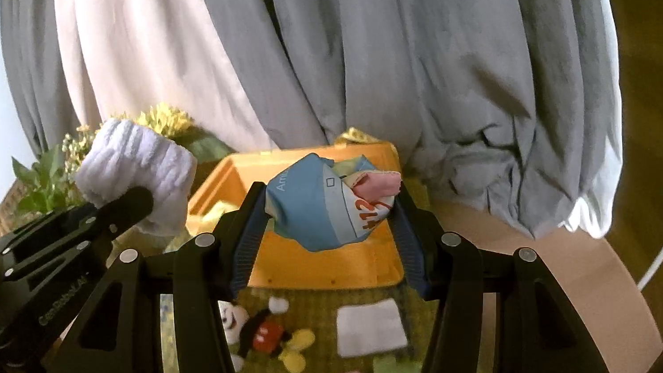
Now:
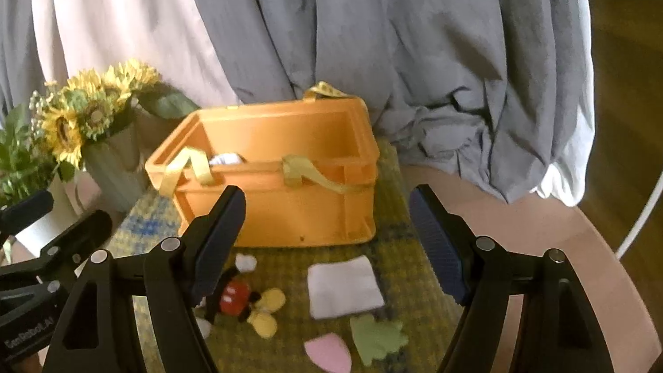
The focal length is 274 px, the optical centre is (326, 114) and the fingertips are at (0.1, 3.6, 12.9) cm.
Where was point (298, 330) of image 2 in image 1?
[325, 367]
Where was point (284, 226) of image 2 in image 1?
[316, 268]
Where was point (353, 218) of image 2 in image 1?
[382, 261]
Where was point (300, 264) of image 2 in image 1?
[330, 305]
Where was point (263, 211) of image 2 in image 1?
[295, 253]
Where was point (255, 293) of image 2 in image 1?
[286, 333]
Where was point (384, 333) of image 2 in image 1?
out of view
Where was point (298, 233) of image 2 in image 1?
[329, 276]
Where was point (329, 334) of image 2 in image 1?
[353, 371]
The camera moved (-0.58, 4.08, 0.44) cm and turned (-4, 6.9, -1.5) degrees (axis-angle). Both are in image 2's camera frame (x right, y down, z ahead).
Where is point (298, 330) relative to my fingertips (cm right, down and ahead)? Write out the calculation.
In image 1: (325, 367)
Lens distortion: too large to triangulate
Estimated depth: about 22.3 cm
Right of the camera: about -3.1 cm
Down from the camera: about 23.1 cm
Offset = (right, down, depth) - fingertips = (-3.1, 23.1, 22.3) - (0.1, 3.6, 12.9) = (-3.2, 19.5, 9.4) cm
Between the fingers? no
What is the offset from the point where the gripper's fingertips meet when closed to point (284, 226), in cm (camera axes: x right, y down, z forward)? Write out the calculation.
In image 1: (316, 268)
Lens distortion: too large to triangulate
Estimated depth: about 33.2 cm
Right of the camera: about -5.5 cm
Down from the camera: about 14.6 cm
Offset = (right, down, depth) - fingertips = (-5.5, 14.6, 33.2) - (0.1, 3.6, 12.9) = (-5.6, 11.0, 20.3) cm
Between the fingers? no
